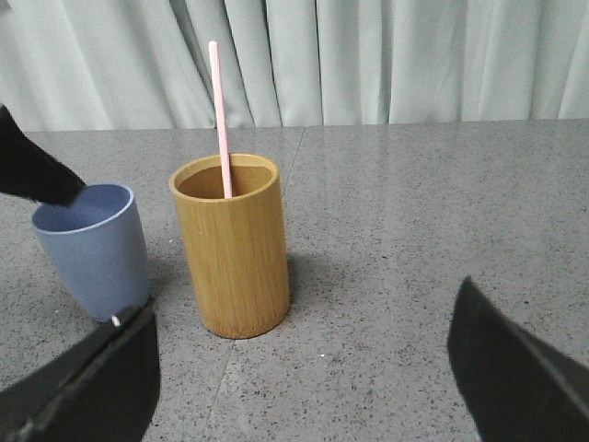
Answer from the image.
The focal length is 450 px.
(1) distance from fingertips to the pale pink chopstick?
A) 0.377m
B) 0.584m
C) 0.243m
Solution: C) 0.243m
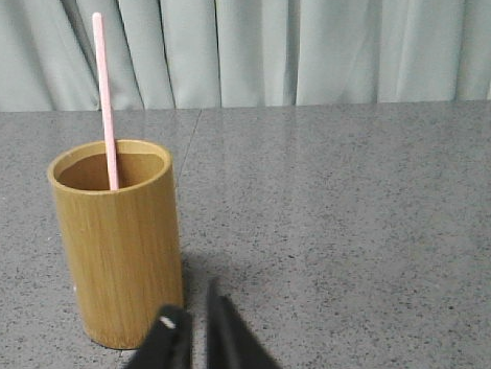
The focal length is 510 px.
(2) distance from fingertips to the pale pink chopstick?
A) 0.457m
B) 0.263m
Solution: B) 0.263m
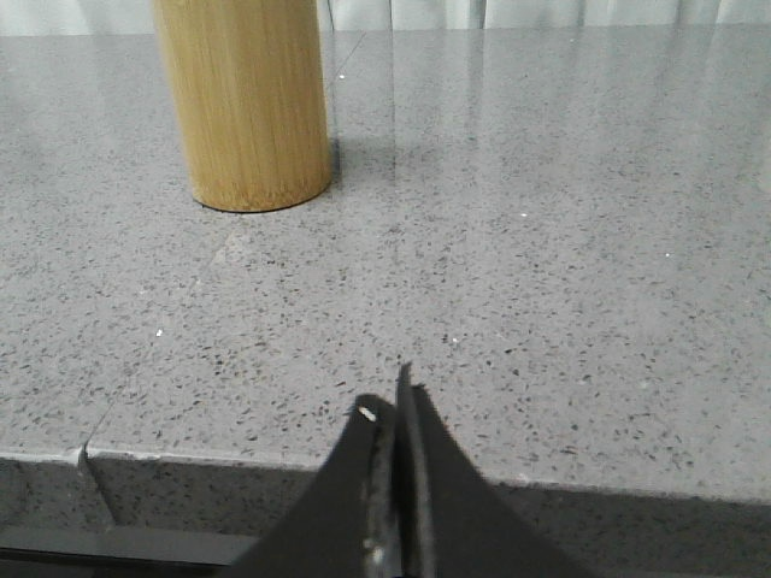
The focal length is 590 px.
(3) distance from fingertips to the yellow-brown bamboo cylinder?
A) 0.404m
B) 0.750m
C) 0.217m
Solution: C) 0.217m
